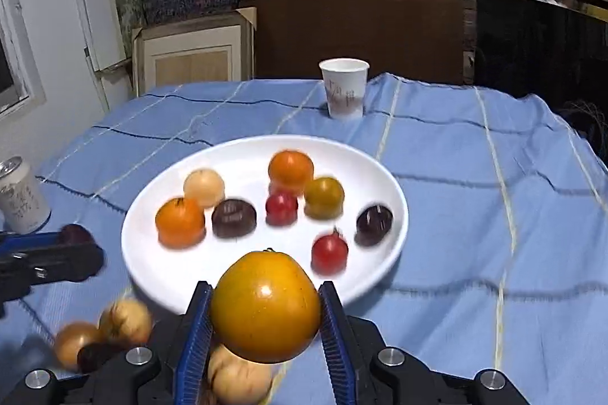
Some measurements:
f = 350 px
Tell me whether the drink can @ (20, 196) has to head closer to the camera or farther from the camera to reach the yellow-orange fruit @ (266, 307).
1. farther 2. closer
2.
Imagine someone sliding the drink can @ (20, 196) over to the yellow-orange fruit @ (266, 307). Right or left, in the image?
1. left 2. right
2.
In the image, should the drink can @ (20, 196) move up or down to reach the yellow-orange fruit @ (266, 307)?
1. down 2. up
1.
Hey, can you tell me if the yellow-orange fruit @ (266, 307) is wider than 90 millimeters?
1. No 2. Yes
1.
